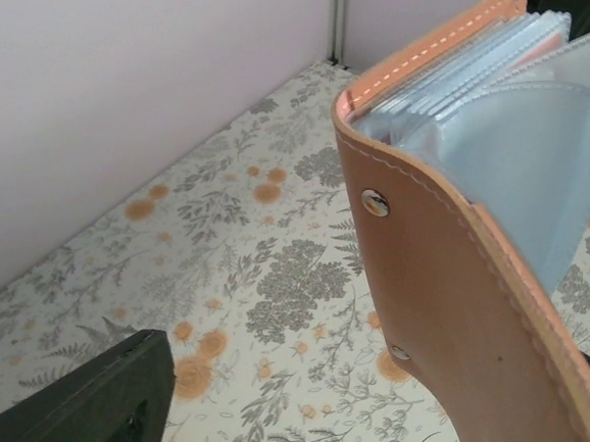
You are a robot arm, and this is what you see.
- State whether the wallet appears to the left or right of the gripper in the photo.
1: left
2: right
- 2
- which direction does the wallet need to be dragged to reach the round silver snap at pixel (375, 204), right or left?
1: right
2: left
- 2
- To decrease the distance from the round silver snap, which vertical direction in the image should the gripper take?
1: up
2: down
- 1
